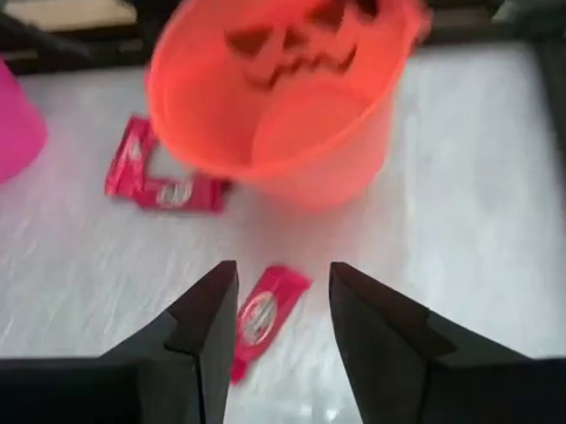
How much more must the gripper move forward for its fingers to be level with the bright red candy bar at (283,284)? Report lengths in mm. The remaining forward travel before the fingers are even with the bright red candy bar at (283,284) is 154 mm.
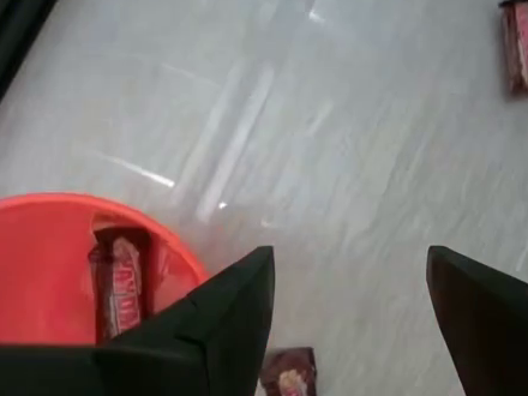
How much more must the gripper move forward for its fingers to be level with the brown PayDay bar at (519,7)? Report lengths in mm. The remaining forward travel before the fingers are even with the brown PayDay bar at (519,7) is 273 mm.
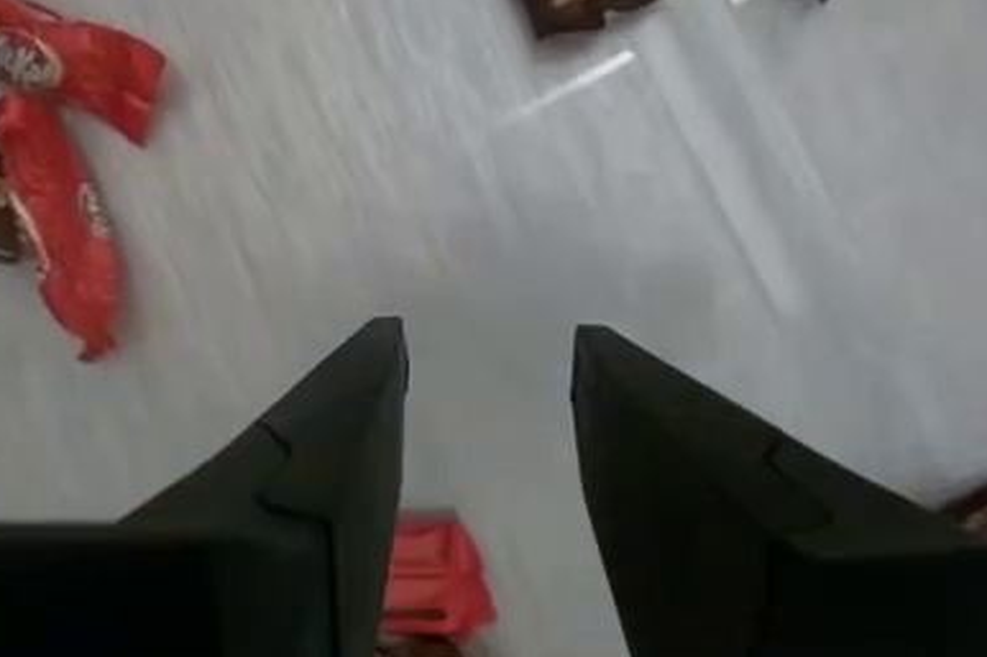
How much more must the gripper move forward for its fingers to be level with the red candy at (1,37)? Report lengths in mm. The remaining forward travel before the fingers are even with the red candy at (1,37) is 170 mm.
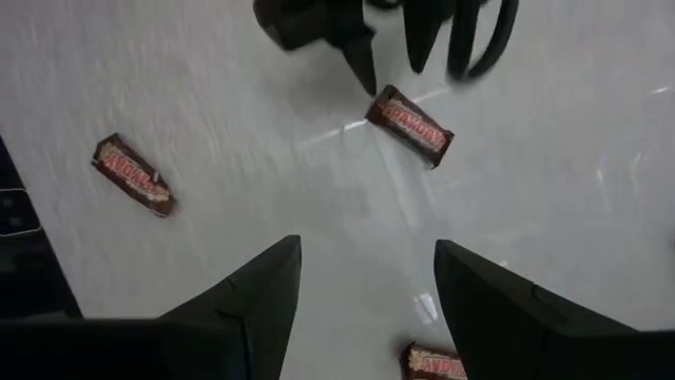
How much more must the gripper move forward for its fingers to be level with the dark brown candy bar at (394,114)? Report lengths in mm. The remaining forward travel before the fingers are even with the dark brown candy bar at (394,114) is 239 mm.
